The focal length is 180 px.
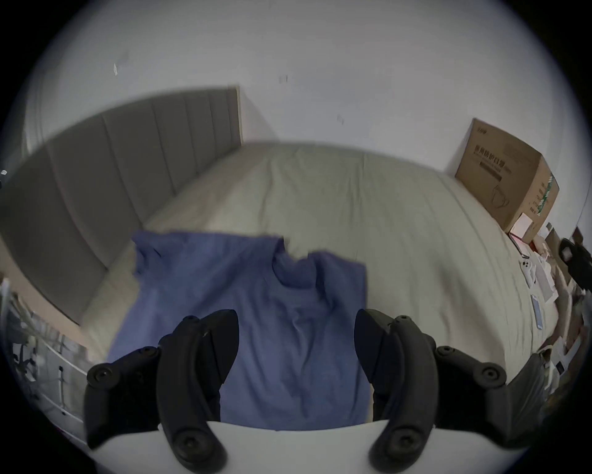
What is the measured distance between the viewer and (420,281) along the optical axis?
282 millimetres

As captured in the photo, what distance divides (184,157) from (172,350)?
63.1cm

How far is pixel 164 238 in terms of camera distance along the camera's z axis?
11.98 inches

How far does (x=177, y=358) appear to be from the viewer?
4.8cm

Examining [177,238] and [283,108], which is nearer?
[177,238]

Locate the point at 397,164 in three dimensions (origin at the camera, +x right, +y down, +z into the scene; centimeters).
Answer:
(55.1, -39.8, 80.0)

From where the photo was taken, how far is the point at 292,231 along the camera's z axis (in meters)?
0.371

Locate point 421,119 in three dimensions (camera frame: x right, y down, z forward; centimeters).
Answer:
(75.8, -71.3, 71.9)

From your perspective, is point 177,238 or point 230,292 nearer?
point 230,292

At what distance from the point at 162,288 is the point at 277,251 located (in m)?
0.222

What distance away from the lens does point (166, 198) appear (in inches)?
17.23

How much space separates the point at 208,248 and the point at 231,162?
1.758 ft

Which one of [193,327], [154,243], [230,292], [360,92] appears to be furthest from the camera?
[360,92]

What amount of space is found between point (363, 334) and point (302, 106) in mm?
1069

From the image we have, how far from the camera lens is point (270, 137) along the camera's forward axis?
95.2 centimetres

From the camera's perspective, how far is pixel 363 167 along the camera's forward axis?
691mm

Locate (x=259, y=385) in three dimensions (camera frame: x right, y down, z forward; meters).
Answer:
(-0.045, 0.178, 0.160)

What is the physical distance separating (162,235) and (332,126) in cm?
98.5

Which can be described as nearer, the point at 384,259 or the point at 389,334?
the point at 389,334

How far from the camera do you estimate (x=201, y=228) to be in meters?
0.370

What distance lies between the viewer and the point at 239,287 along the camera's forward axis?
0.872 feet

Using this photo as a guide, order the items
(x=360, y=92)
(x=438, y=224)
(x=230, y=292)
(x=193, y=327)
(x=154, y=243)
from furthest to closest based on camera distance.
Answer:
(x=360, y=92) > (x=438, y=224) > (x=154, y=243) > (x=230, y=292) > (x=193, y=327)

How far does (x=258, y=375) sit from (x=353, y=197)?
1.574 feet
